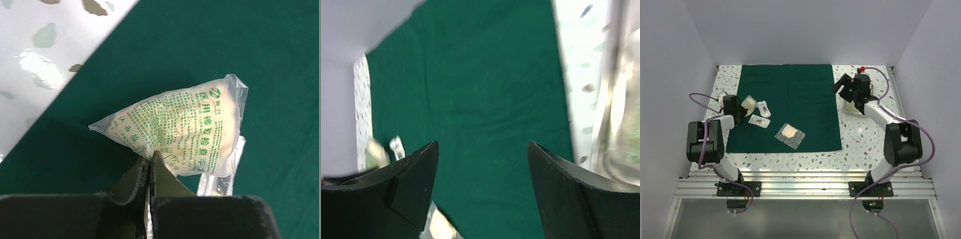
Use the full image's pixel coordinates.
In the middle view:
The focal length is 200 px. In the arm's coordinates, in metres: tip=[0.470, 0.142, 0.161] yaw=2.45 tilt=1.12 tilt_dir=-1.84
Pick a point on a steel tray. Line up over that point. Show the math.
Steel tray: at (620, 134)
Where the gripper would land: (552, 143)
Error right in the image ≈ 0.074 m
Error up in the image ≈ 0.009 m
Image right, in the arm's axes = (cos(yaw), sin(yaw)) = (cos(2.45), sin(2.45)) = (-0.770, 0.638)
Image up, in the arm's axes = (-sin(yaw), cos(yaw)) = (-0.638, -0.770)
Move = error right · image right + error up · image up = 0.074 · (-0.770, 0.638) + 0.009 · (-0.638, -0.770) = (-0.063, 0.040) m
Goal = tip + move = (0.470, 0.142) + (-0.063, 0.040) = (0.407, 0.182) m
Length of the move = √((-0.063)² + 0.040²) = 0.075 m
Already lined up (within 0.02 m)? 0.075 ≥ 0.02, so no
